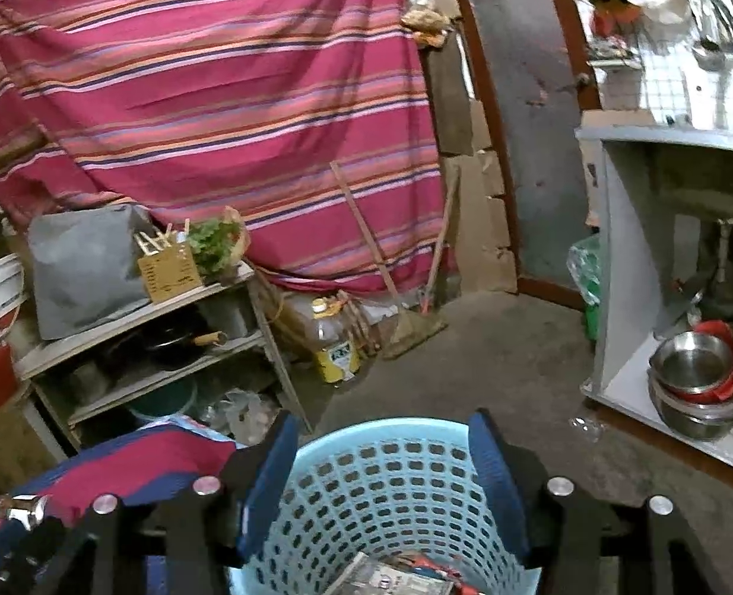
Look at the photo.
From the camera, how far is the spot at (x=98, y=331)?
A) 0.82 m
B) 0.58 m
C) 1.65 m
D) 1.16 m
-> A
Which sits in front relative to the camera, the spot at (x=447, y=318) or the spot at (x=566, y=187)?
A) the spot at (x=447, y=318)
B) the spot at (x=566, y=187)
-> B
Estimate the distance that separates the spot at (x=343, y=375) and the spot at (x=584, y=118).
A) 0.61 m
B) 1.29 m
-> B
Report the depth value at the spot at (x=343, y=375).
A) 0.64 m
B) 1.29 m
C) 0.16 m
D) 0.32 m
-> B
